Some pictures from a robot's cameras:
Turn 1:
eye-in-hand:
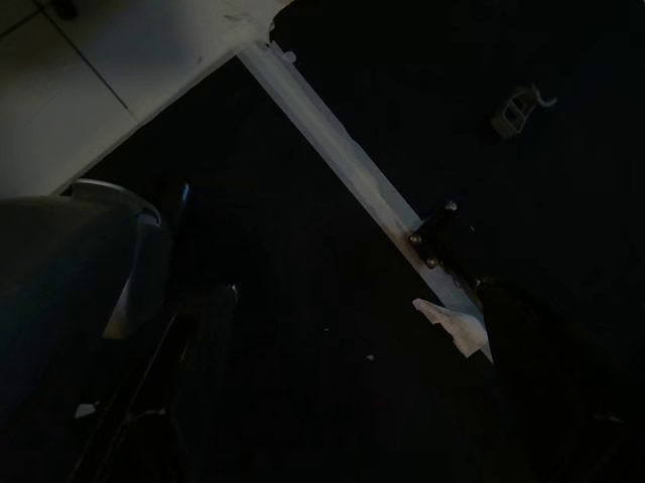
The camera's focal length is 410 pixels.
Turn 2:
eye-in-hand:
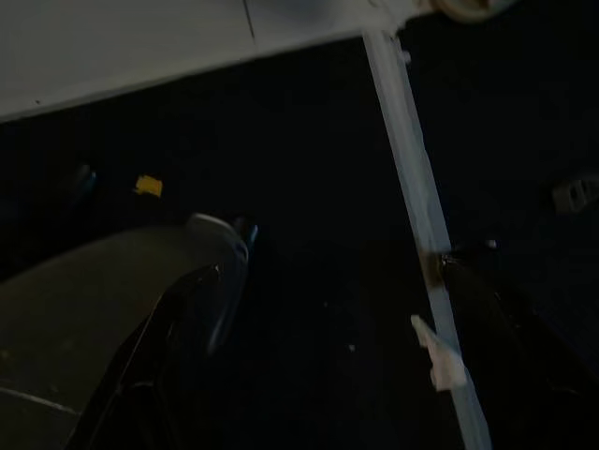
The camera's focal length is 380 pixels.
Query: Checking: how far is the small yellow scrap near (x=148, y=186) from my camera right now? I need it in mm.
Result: approx. 337mm
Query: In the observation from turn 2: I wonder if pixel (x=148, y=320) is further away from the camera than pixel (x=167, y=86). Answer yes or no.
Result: no
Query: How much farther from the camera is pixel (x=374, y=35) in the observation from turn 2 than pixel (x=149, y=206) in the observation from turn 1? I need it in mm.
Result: 74mm
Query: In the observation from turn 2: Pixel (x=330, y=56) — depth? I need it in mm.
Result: approx. 324mm
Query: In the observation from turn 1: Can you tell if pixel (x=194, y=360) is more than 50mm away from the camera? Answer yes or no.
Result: yes
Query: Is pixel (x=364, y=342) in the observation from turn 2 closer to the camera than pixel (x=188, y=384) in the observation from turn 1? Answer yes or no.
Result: no
